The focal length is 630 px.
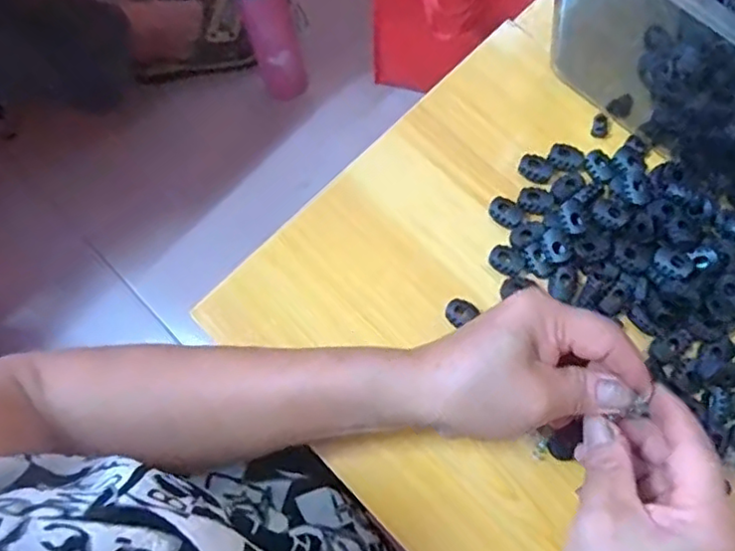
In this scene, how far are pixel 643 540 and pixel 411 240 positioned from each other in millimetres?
213

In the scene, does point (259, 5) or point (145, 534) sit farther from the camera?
point (259, 5)

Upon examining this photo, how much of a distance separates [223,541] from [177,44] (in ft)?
2.934

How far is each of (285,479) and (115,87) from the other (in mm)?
830

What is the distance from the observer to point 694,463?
26.9cm

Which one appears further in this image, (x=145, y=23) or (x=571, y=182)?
(x=145, y=23)

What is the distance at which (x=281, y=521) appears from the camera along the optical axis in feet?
1.124

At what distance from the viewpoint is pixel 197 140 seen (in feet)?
3.573

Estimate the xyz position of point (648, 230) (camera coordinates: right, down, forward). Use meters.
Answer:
(0.167, -0.027, 0.369)

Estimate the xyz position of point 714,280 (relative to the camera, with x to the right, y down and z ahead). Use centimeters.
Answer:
(20.3, 0.3, 36.4)

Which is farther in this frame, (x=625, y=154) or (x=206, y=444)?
(x=625, y=154)

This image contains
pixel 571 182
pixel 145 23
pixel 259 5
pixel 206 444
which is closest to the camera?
pixel 206 444

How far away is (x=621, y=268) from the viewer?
375 mm

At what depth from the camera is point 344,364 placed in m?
0.311

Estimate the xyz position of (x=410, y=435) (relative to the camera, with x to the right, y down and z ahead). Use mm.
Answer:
(25, 93, 367)

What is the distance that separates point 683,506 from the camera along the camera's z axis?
0.263 metres

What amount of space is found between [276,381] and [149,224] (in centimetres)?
89.1

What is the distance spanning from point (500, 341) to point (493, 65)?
23.3 cm

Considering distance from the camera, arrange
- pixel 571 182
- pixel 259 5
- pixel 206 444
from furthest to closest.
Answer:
pixel 259 5
pixel 571 182
pixel 206 444

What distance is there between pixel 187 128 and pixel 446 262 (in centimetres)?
80.4

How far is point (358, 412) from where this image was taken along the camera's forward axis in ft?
1.013

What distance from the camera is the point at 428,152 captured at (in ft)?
1.429

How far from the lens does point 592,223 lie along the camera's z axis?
0.386 m
